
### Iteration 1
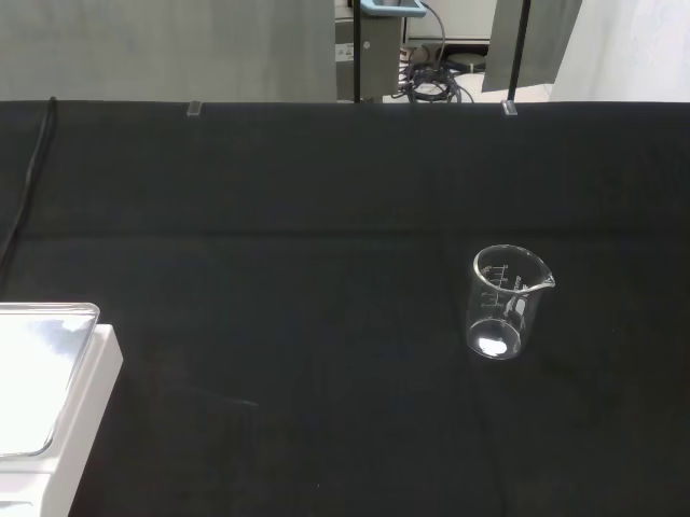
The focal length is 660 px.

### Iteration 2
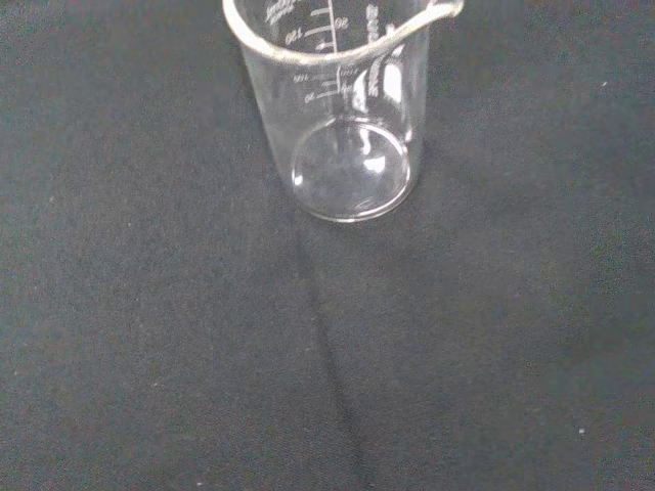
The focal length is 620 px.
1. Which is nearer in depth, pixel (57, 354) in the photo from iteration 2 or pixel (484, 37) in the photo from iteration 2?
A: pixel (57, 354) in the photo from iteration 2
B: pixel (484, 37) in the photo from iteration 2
A
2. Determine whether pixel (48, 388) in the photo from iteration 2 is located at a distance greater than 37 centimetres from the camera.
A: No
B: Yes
A
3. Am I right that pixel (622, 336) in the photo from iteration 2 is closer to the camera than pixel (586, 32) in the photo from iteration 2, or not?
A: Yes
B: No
A
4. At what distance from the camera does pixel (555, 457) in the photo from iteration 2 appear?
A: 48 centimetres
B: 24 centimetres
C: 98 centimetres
B
